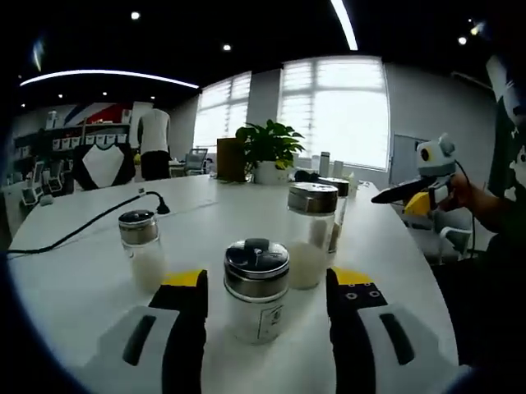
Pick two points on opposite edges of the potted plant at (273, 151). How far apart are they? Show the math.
True span ≈ 31.7 cm
Endpoints: (245, 156), (302, 147)
Span in the image = √((302 − 245)² + (156 − 147)²) = 58 px
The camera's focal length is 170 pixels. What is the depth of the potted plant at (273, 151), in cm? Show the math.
Distance from the camera = focal length × true span / span in the image = 170 × 31.7 / 58 = 92.9 cm
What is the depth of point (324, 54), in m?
1.914
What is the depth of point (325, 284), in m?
0.190
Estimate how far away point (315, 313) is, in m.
0.143
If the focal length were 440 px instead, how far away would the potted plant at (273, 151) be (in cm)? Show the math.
Distance from the camera = focal length × true span / span in the image = 440 × 31.7 / 58 = 240.5 cm
